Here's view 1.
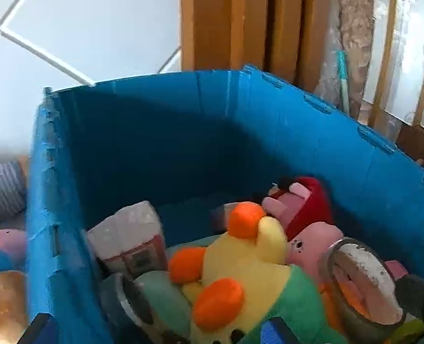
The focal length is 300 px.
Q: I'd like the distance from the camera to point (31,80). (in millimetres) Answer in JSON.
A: {"value_mm": 601}
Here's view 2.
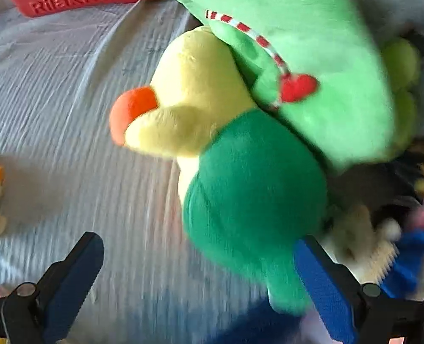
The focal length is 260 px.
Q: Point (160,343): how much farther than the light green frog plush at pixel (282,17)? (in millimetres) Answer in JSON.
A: {"value_mm": 90}
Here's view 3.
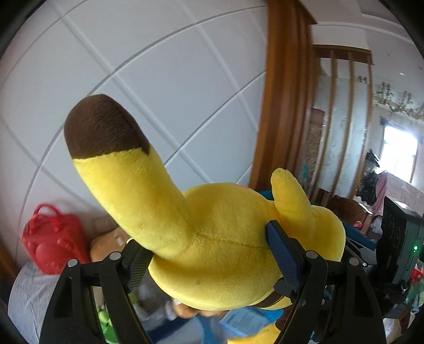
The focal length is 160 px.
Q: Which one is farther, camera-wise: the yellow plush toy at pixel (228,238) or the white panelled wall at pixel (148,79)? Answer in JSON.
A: {"value": "white panelled wall"}
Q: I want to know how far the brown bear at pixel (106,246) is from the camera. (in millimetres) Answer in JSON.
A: {"value_mm": 441}
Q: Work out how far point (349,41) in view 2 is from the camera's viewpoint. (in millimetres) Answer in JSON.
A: {"value_mm": 83}
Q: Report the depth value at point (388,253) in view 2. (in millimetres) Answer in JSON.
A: {"value_mm": 144}
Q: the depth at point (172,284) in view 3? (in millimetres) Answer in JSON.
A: {"value_mm": 82}
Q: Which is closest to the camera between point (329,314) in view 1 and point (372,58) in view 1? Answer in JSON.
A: {"value": "point (329,314) in view 1"}
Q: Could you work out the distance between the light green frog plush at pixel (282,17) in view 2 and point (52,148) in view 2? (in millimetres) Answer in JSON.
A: {"value_mm": 254}
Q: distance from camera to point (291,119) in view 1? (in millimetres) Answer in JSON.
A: {"value_mm": 502}
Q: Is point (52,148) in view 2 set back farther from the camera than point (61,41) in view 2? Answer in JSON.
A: {"value": false}
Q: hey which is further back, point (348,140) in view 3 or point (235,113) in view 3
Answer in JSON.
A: {"value": "point (348,140) in view 3"}
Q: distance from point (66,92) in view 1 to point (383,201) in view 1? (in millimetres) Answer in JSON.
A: {"value_mm": 512}
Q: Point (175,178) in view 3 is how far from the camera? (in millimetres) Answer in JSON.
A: {"value_mm": 712}
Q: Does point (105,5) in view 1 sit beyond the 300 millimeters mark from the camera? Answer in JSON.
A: {"value": true}
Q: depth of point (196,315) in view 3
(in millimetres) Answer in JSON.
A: {"value_mm": 356}
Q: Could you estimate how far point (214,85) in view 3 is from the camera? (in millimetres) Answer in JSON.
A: {"value_mm": 653}
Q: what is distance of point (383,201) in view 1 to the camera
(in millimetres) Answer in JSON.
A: {"value_mm": 353}
